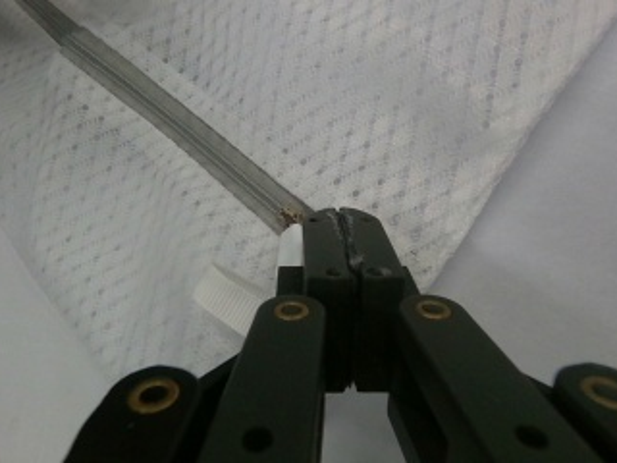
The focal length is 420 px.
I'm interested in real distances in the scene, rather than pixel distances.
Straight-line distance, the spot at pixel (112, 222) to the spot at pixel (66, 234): 0.8 inches.
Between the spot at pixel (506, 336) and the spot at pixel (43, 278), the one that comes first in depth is the spot at pixel (506, 336).
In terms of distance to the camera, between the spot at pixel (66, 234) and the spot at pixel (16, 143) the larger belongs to the spot at pixel (16, 143).
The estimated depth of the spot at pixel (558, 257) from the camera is 4.0 inches.
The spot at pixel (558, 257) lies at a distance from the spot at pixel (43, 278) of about 6.4 inches.
